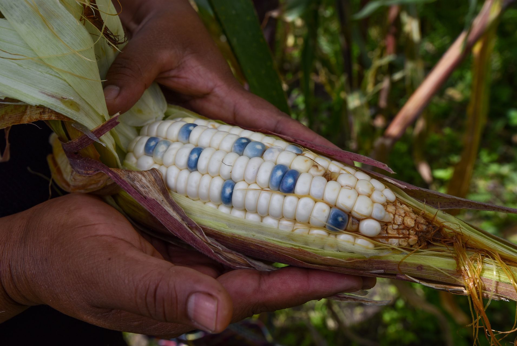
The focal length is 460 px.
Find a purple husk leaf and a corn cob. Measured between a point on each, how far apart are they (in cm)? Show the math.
Purple husk leaf: at (157, 201), depth ≈ 20.7 cm
Corn cob: at (273, 184), depth ≈ 21.5 cm
Offset across the image ≈ 5.3 cm
Depth offset = 21.5 − 20.7 = 0.8 cm
Total distance = √(offset across the image² + depth offset²) = √(5.3² + 0.8²) = 5.4 cm
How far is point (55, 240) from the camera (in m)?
0.19
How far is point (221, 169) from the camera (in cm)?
22.4
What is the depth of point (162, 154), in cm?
23.3
